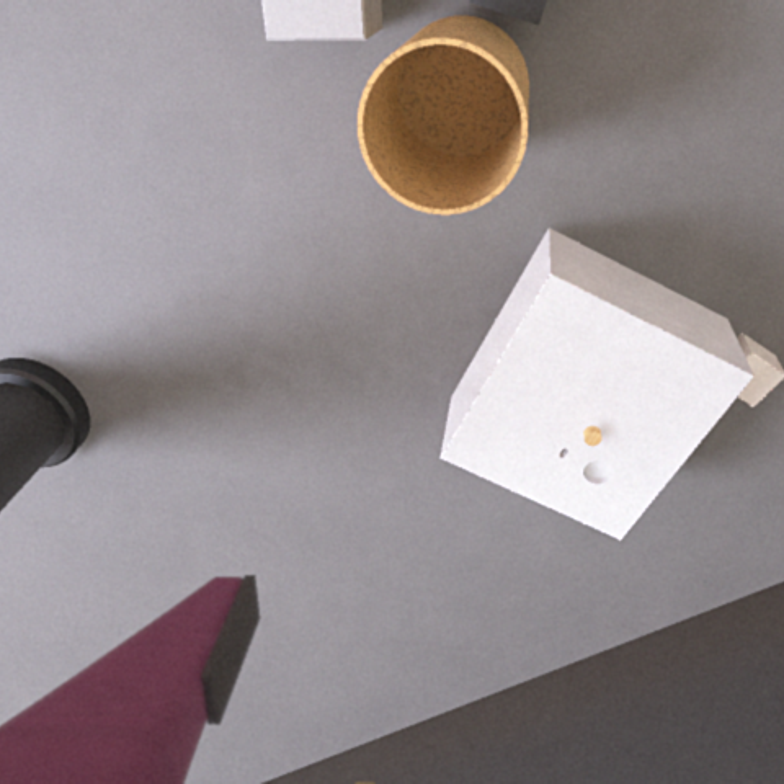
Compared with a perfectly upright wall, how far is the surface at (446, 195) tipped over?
Around 0°.

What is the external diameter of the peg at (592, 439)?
Around 1 centimetre.

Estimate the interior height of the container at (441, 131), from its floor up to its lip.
Around 11 centimetres.

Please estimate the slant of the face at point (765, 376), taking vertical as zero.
Around 89°.

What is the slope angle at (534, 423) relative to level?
Around 0°.

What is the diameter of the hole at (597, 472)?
Around 2 centimetres.

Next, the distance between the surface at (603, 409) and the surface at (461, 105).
Around 20 centimetres.

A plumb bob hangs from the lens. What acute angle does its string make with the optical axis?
Around 32°.

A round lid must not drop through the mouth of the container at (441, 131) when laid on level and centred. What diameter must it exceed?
Around 8 centimetres.

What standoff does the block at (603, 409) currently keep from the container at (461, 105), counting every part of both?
Around 6 centimetres.

